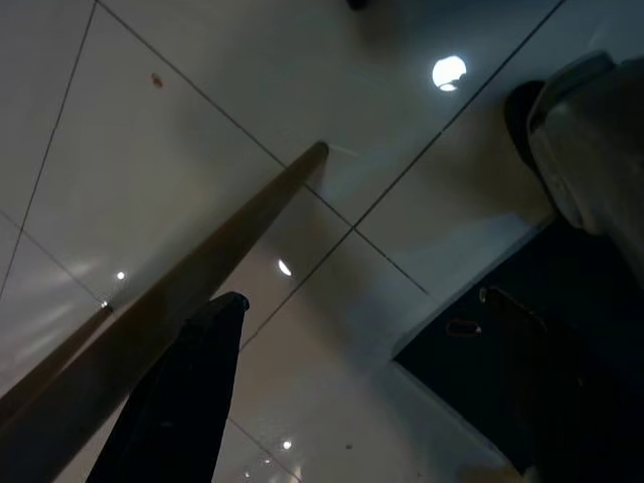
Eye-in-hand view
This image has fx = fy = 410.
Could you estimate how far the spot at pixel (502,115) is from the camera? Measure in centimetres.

About 56.0 centimetres from the camera.

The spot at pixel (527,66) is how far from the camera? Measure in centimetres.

53.2 centimetres.

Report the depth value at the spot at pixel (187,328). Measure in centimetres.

I'd estimate 8.9 centimetres.

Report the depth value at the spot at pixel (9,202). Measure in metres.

I'd estimate 0.908 metres.

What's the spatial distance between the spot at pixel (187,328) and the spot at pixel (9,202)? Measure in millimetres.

The distance is about 1065 millimetres.

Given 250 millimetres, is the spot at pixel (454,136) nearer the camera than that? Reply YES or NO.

NO

